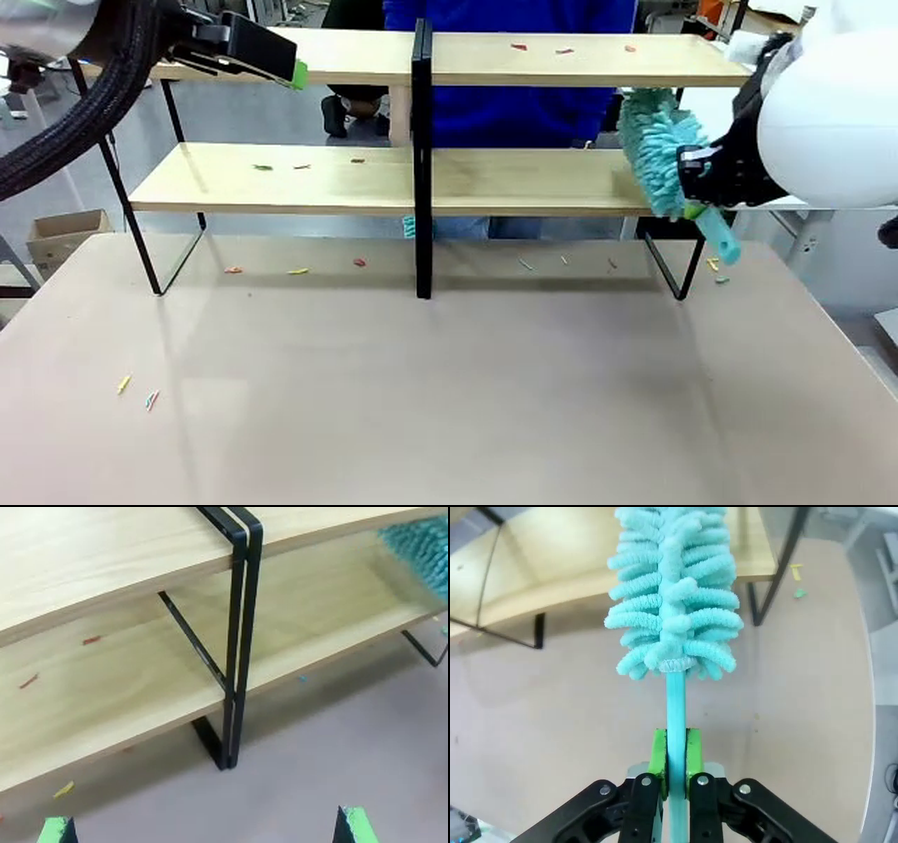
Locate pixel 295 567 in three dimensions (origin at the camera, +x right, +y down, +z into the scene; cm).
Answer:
(9.7, -14.7, 60.5)

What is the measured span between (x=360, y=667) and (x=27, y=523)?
21.22 inches

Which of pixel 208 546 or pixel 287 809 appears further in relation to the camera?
pixel 287 809

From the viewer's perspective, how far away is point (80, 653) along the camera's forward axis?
0.498m

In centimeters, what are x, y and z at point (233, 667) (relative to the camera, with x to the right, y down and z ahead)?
(0.9, -0.7, 42.0)

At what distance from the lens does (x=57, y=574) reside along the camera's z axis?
30.8 centimetres

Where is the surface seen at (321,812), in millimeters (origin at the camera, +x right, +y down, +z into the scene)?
(127, 174, 560)

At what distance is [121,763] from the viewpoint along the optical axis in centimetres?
58.8

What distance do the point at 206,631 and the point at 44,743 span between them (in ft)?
0.721

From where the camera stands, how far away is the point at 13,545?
33.1 centimetres

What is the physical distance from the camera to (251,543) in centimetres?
31.7

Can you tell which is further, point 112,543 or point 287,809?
point 287,809

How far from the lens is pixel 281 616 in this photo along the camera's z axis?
1.781 ft

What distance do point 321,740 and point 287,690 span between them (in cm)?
9.4

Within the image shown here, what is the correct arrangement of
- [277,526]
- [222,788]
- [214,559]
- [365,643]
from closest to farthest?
[214,559]
[277,526]
[365,643]
[222,788]

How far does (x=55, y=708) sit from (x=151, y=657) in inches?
4.68

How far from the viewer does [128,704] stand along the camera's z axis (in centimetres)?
45.7

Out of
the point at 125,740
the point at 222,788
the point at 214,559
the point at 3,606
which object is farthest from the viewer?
the point at 222,788

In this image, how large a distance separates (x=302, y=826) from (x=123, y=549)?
1.309 ft

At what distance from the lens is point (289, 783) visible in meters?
0.583

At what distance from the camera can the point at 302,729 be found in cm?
63.5

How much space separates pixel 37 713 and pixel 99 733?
0.074 m

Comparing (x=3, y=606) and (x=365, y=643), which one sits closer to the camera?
(x=3, y=606)
